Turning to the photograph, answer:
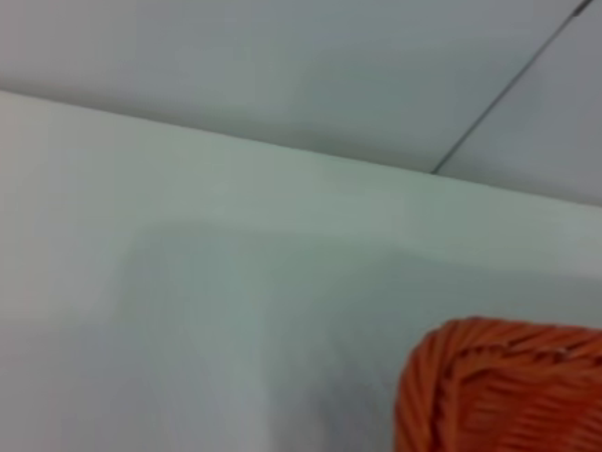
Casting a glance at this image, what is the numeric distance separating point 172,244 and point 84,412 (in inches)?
2.93

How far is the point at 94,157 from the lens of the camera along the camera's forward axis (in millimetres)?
329

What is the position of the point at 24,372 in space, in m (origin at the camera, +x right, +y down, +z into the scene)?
(-0.090, 0.048, 0.275)

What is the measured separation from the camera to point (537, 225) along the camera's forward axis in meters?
0.40

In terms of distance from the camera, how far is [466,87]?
0.34 m

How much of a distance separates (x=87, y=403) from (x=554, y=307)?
20.9cm

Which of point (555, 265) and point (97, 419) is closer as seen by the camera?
point (97, 419)

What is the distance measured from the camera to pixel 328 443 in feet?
0.97

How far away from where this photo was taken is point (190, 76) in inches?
12.79

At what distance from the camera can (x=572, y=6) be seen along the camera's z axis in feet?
0.97

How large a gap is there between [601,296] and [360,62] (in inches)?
6.61

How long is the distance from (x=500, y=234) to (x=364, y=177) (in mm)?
70

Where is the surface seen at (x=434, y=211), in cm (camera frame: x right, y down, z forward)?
(6.0, -0.7, 37.9)

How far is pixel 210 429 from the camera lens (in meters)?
0.29

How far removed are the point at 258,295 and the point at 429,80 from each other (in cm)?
10.8

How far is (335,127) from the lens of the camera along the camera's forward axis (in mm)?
359

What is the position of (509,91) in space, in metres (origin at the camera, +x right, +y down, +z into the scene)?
(0.084, -0.054, 0.339)

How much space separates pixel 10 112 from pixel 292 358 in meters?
0.14

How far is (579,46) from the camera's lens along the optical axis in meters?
0.31
